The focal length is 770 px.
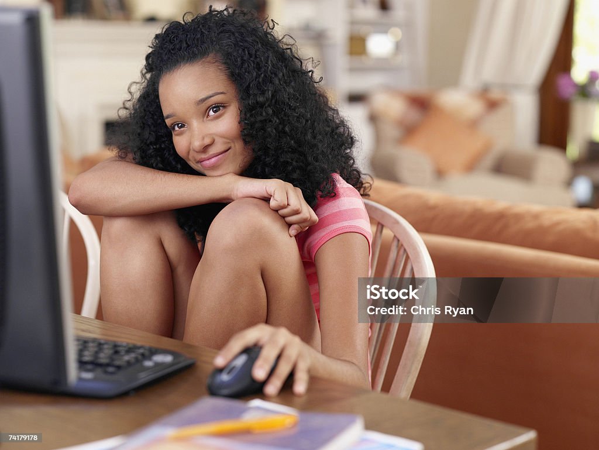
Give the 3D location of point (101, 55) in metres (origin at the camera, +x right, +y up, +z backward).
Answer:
(-1.18, 1.01, -4.57)

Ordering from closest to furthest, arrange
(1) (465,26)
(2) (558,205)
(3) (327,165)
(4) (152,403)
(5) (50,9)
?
(5) (50,9) < (4) (152,403) < (3) (327,165) < (2) (558,205) < (1) (465,26)

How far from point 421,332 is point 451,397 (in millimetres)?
528

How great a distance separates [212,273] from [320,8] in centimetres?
502

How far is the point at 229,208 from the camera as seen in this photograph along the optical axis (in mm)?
988

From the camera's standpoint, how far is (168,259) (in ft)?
3.98

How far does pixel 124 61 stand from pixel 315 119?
369cm

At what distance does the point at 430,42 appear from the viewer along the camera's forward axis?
256 inches

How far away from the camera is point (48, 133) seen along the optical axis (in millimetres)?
524

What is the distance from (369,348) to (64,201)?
0.63m

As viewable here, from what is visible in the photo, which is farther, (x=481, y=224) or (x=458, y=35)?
(x=458, y=35)

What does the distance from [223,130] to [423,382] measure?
729 mm

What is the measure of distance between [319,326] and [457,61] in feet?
18.4

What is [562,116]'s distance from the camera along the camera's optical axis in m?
5.87

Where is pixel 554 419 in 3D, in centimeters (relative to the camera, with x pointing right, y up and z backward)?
(47, -35, -140)

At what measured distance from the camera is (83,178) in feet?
4.00

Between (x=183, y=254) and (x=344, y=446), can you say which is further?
(x=183, y=254)

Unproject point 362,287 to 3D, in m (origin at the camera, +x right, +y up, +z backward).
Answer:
(0.09, -0.09, -1.07)

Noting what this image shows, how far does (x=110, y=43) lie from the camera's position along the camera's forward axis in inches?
180

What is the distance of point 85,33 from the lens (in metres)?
4.44

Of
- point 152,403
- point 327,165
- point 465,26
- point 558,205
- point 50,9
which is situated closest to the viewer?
point 50,9

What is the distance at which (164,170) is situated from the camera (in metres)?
1.33

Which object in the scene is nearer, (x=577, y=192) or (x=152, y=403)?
(x=152, y=403)
